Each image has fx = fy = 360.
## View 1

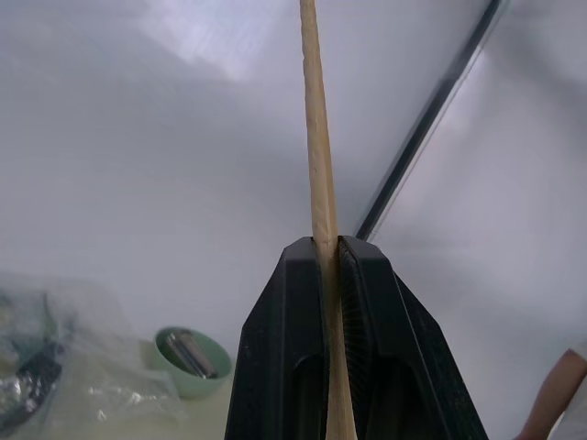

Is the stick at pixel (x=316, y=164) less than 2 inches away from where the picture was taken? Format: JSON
{"value": false}

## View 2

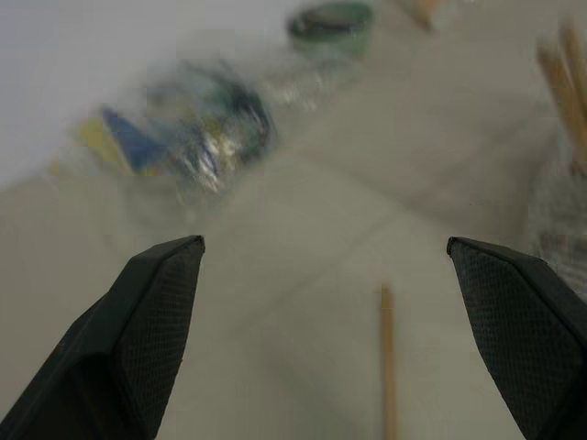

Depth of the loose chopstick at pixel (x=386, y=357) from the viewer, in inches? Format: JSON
{"value_in": 10.2}

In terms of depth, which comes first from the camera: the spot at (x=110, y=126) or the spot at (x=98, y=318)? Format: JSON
{"value": "spot at (x=98, y=318)"}

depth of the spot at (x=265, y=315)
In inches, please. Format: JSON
{"value_in": 11.9}

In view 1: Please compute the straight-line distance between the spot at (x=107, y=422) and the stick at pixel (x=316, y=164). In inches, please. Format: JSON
{"value_in": 17.3}

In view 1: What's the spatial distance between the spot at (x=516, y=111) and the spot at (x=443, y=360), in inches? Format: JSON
{"value_in": 36.6}

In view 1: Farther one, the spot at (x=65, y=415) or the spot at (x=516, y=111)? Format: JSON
{"value": "spot at (x=516, y=111)"}

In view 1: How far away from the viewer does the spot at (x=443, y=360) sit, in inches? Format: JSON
{"value_in": 2.4}

